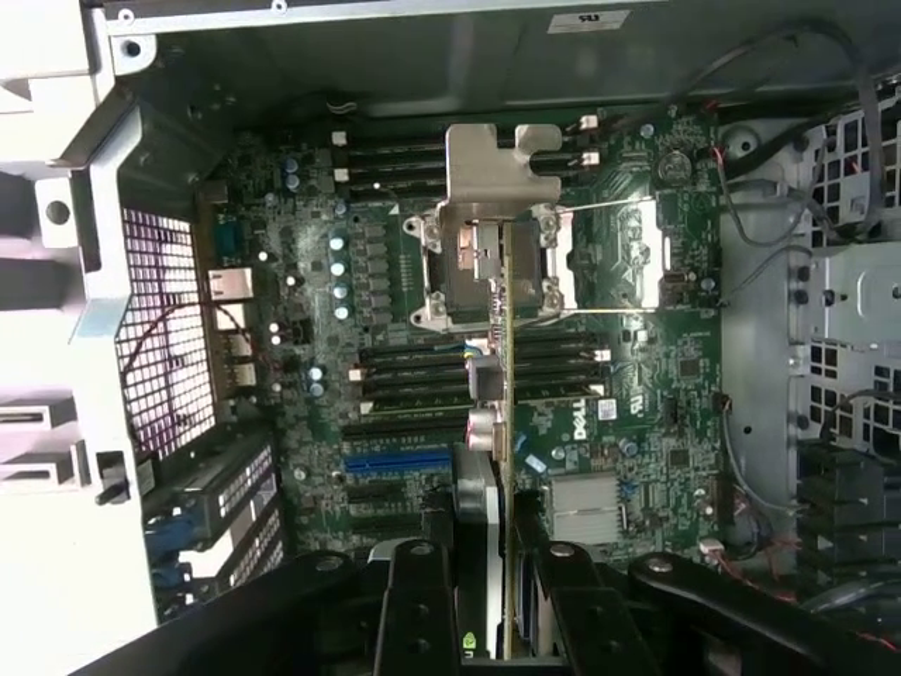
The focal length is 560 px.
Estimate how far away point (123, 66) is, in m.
0.182
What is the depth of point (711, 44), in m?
0.250
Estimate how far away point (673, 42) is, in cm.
24.6
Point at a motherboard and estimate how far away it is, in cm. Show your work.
Location: (368, 324)
Opposite edges: (224, 341), (718, 334)
Size in the image = √((718 - 224)² + (341 - 334)²) = 494 px
True size ≈ 30.4 cm
Distance from the camera = focal length × true size / size in the image = 560 × 30.4 / 494 = 34.5 cm
